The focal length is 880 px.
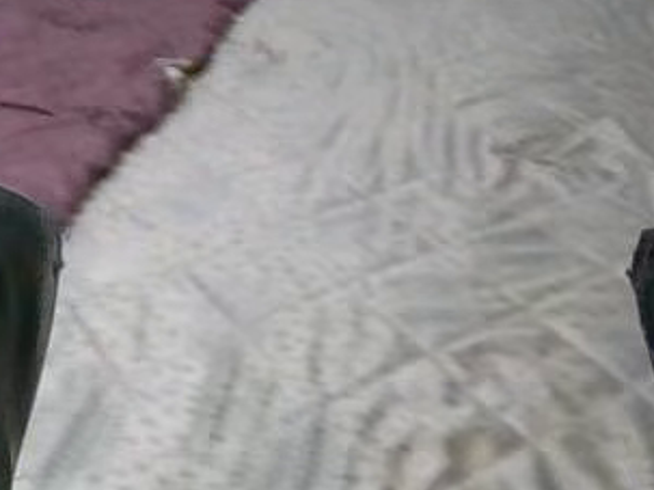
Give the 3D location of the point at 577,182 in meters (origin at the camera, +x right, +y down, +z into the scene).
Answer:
(0.232, -0.059, 0.838)

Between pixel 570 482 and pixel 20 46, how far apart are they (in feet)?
2.403

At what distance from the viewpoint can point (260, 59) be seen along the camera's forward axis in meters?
1.020

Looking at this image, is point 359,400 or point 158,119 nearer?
point 359,400

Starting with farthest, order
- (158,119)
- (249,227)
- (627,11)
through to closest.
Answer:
(627,11), (158,119), (249,227)

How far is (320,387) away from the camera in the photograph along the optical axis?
1.997 ft

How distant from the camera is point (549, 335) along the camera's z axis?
665mm

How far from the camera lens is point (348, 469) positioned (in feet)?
1.818

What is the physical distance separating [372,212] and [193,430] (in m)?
0.285

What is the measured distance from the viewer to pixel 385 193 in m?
0.808

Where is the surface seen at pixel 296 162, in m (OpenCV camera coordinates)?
(-0.030, -0.078, 0.843)

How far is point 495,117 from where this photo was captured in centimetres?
93.3

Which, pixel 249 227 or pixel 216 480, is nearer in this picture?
pixel 216 480

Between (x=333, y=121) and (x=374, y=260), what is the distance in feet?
0.756

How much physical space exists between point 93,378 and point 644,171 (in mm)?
551

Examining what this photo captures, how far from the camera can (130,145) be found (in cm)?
84.8

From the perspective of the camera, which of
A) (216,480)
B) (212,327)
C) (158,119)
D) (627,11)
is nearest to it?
(216,480)

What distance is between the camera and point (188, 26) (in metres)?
1.017

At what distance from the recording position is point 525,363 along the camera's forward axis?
2.100 feet

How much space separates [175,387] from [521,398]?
23.4cm

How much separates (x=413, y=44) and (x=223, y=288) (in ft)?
1.663

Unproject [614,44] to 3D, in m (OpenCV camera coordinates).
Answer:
(0.352, -0.248, 1.102)

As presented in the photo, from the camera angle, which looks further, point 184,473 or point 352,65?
point 352,65
